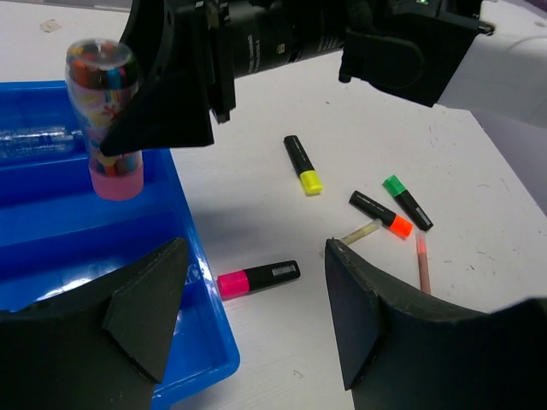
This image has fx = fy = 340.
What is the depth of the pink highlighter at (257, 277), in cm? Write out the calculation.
Real size ≈ 2.7 cm
Opposite edges: (255, 267), (261, 289)
Size in pixels = √((261 − 255)² + (289 − 267)²) = 23 px
Depth = focal length × real size / size in pixels = 340 × 2.7 / 23 = 39.9 cm
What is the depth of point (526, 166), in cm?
73.1
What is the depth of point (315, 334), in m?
0.41
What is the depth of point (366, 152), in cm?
59.0
